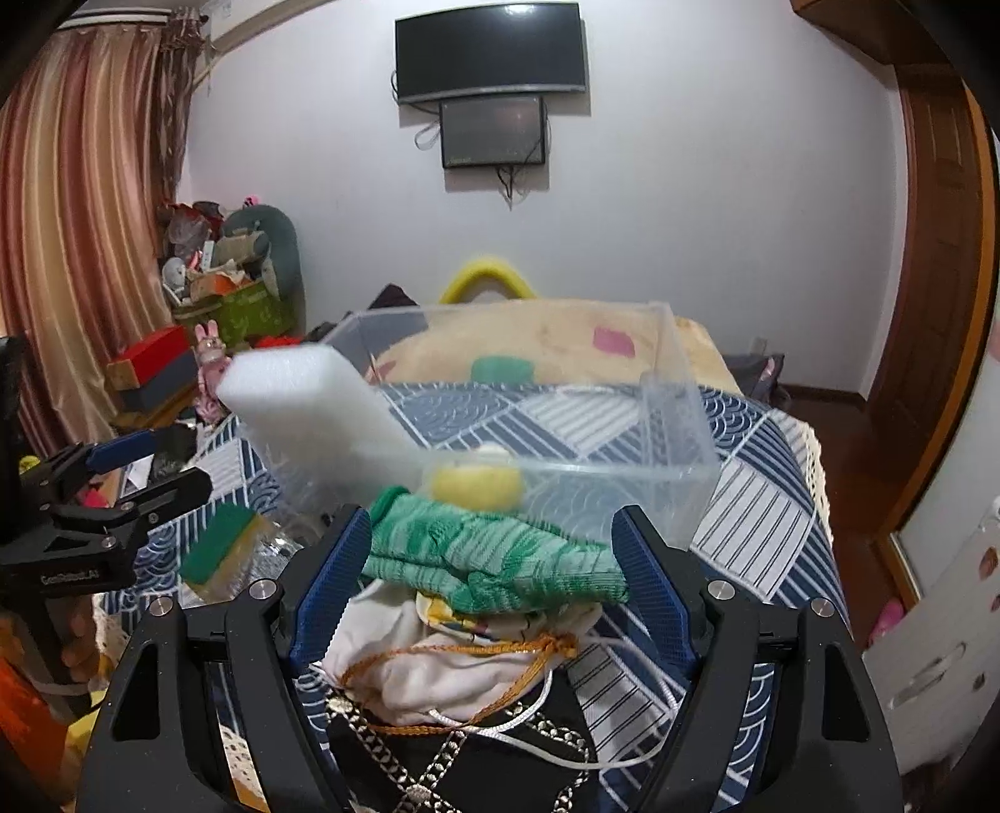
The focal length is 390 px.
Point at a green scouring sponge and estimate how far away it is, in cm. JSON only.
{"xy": [219, 549], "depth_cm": 17.8}
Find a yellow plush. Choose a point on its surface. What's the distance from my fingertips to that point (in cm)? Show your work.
Where the fingertips would meet: at (492, 523), depth ≈ 12.9 cm
Yellow plush: at (477, 482), depth ≈ 16.4 cm
Ahead = object depth - fingertip depth = 16.4 - 12.9 = 3.5 cm
Right of the fingertips ≈ -0.6 cm
Down from the fingertips ≈ -0.8 cm
Total distance = √(ahead² + right² + down²) = √(3.5² + (-0.6)² + (-0.8)²) = 3.6 cm
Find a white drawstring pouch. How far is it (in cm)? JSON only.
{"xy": [439, 664], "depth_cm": 10.9}
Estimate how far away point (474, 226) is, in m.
1.429
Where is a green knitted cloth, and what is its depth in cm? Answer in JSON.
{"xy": [493, 555], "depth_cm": 12.8}
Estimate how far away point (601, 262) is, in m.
1.424
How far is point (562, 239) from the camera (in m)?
1.402
